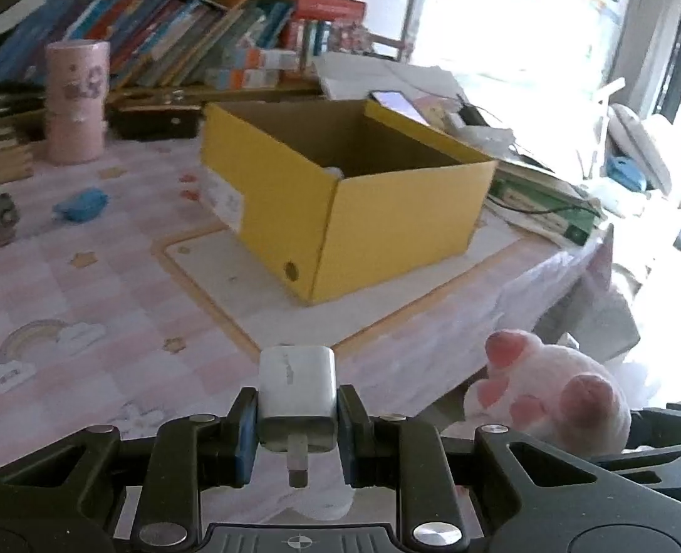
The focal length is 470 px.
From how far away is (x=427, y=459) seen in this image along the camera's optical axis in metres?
0.082

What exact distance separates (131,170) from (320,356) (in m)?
0.509

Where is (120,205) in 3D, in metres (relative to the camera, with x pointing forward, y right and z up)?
(0.471, -0.240, 0.080)

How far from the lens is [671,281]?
250.8 cm

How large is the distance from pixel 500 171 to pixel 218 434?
70.2 cm

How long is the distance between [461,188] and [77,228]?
0.385 meters

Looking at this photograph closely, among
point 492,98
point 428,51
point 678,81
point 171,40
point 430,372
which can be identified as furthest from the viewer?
point 678,81

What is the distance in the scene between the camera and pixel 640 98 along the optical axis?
3.118 metres

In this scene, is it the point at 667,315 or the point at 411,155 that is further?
the point at 667,315

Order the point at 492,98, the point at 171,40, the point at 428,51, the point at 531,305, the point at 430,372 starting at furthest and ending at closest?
the point at 492,98, the point at 428,51, the point at 171,40, the point at 531,305, the point at 430,372

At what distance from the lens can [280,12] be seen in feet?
2.846

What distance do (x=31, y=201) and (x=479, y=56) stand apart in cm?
179.3

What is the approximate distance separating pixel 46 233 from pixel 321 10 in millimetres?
808

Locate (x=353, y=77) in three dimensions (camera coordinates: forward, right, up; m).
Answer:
(0.837, 0.029, 0.377)

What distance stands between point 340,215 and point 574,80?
9.627ft

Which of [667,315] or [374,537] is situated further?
[667,315]

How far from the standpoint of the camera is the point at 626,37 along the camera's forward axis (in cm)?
292.6

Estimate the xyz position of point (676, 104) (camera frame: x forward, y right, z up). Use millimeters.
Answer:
(3064, 2912, 1464)

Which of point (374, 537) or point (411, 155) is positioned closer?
point (374, 537)

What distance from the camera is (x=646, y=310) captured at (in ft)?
6.780

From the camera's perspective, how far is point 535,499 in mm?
66

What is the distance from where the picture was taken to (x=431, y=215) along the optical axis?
44.0 centimetres

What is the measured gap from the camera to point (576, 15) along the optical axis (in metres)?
2.186
